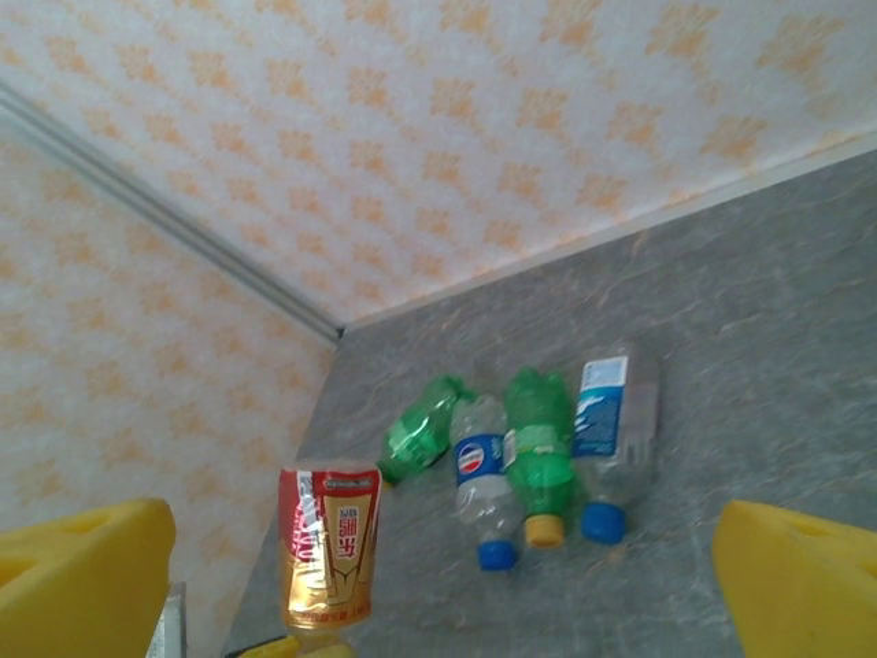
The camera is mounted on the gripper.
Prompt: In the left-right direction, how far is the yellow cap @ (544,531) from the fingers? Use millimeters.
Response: 78 mm right

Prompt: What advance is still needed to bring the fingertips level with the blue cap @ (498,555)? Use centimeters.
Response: Around 24.9 cm

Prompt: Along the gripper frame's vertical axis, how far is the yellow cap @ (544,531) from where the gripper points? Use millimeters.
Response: 255 mm down

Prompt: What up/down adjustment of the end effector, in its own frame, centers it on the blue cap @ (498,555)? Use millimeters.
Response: 297 mm down

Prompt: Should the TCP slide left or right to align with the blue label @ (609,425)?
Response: Right

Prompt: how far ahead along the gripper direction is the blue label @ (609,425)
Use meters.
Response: Around 0.270 m

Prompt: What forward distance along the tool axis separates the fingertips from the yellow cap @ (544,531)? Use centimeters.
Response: Around 23.6 cm

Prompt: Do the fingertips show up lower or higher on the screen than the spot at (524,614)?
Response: Higher

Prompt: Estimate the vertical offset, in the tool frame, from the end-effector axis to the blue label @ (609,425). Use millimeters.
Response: 179 mm down

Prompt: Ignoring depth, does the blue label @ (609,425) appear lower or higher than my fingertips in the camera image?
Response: Higher

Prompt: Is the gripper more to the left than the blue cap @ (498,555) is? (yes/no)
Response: Yes

